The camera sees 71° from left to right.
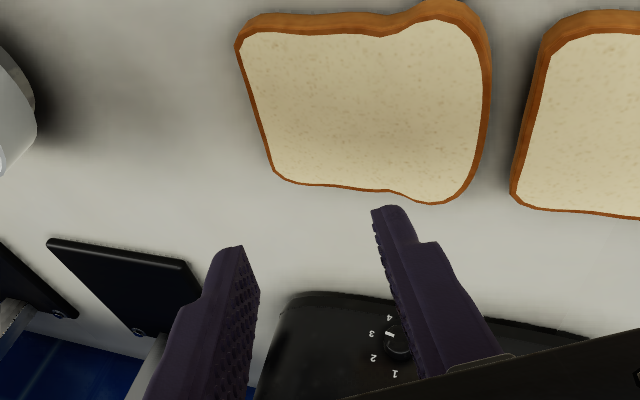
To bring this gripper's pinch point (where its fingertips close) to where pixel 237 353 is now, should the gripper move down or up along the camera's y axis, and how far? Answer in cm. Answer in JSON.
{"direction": "down", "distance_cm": 2.1}

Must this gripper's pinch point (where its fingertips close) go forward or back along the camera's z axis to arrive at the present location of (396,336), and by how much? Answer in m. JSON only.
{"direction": "forward", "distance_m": 0.176}

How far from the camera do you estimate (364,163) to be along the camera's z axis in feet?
0.781

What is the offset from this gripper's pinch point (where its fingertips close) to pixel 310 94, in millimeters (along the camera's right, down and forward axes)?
(-2, -68, 62)

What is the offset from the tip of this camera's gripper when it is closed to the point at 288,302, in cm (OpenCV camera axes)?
(-2.6, 7.4, 25.2)

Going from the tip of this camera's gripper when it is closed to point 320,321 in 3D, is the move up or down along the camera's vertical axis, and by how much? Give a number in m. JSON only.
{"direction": "down", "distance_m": 0.080}

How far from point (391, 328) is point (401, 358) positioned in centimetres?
2.2

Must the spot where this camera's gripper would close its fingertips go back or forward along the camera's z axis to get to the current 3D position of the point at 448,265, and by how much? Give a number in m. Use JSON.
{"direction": "back", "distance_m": 0.045}

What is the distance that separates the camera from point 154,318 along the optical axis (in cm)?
52.3

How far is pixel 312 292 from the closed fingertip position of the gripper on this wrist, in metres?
0.249

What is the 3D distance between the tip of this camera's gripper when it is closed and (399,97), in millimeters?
89

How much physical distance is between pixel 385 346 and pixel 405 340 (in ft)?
0.050

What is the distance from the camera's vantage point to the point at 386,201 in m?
0.276

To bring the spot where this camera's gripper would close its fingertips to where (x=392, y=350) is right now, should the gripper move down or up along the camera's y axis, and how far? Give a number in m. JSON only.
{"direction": "down", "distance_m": 0.090}

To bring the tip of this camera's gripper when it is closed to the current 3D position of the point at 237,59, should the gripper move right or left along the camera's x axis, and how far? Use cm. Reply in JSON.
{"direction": "left", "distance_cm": 3.6}

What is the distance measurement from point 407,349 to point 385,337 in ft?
0.058

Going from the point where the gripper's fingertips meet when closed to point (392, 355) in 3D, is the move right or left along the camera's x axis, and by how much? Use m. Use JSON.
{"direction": "right", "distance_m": 0.055}

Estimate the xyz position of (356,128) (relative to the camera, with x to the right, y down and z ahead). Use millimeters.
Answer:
(18, -35, 221)

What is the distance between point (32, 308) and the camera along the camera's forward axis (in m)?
0.619

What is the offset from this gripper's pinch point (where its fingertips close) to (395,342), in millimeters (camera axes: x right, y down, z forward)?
(57, 86, 173)
